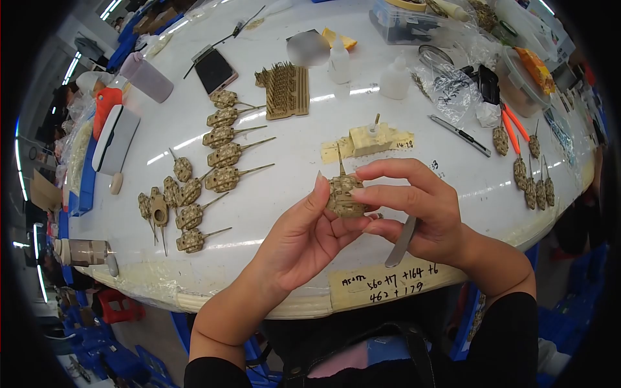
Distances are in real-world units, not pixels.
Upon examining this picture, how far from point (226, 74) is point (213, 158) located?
0.640 feet

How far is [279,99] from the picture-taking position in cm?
29.6

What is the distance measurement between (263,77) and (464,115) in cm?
35.9

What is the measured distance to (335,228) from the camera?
0.197 meters

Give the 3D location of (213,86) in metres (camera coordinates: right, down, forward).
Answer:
(-0.209, -0.224, 0.330)

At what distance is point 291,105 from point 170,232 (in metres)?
0.324

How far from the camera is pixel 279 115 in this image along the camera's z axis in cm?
29.6

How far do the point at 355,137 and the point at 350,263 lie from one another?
0.165 m

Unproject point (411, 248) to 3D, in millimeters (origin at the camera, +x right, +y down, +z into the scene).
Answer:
(81, 45, 146)

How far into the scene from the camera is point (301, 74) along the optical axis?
0.308m

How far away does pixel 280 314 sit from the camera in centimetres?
24.8

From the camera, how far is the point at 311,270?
18.0 centimetres

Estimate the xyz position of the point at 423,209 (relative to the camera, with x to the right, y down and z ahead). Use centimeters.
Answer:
(7.5, 1.0, 12.1)

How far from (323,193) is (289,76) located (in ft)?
0.848

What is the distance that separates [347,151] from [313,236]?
5.39 inches

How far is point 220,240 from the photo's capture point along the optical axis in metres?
0.285

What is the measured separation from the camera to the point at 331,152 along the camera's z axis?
0.277 metres

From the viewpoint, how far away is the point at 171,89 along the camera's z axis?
0.365 m
